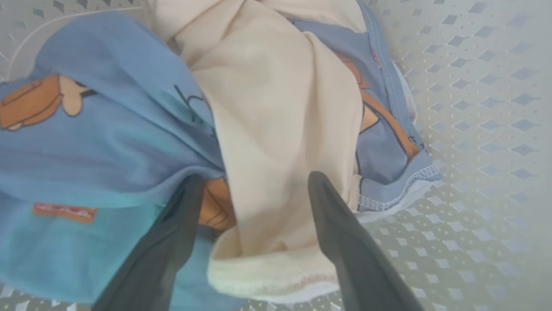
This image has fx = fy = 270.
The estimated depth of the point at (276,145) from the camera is 4 inches.
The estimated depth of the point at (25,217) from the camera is 3 inches.
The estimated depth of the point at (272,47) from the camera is 4 inches.
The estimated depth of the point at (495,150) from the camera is 6 inches.
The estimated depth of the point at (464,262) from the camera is 6 inches.
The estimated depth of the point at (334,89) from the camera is 4 inches.
